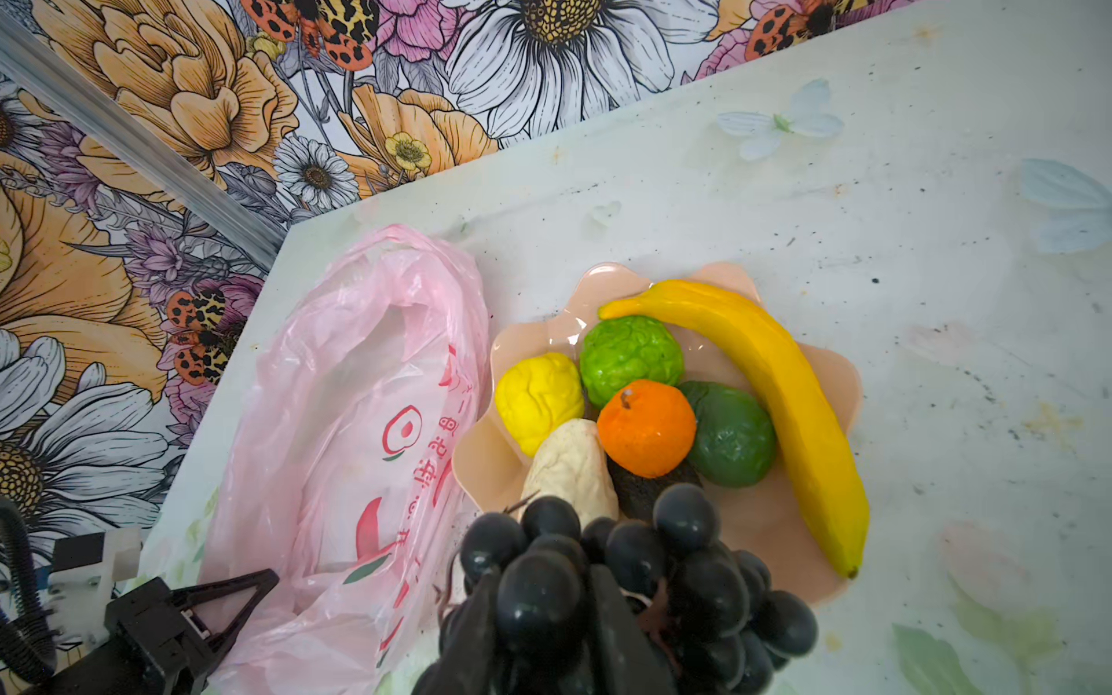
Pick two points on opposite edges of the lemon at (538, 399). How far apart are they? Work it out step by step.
Real size: about 6.2 cm
Opposite edges: (503, 424), (578, 373)
Size in pixels = sqrt((578 - 503)^2 + (424 - 373)^2) = 91 px
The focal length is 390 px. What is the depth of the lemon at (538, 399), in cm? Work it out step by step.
Distance from the camera = focal length * real size / size in pixels = 390 * 6.2 / 91 = 26.6 cm
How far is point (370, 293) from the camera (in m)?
0.359
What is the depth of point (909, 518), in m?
0.231
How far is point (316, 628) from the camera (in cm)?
29.4
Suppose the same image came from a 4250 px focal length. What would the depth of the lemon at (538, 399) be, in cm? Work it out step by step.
Distance from the camera = focal length * real size / size in pixels = 4250 * 6.2 / 91 = 289.6 cm
